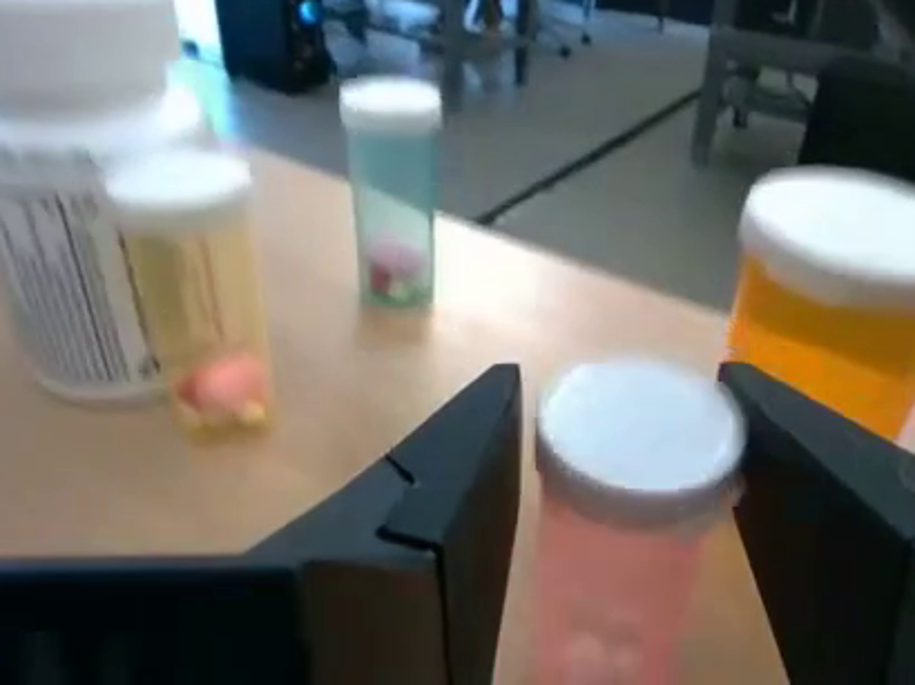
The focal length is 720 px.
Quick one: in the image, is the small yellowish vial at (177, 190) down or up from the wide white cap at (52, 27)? down
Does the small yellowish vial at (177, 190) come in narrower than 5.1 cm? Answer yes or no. yes
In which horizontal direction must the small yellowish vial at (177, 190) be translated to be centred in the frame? right
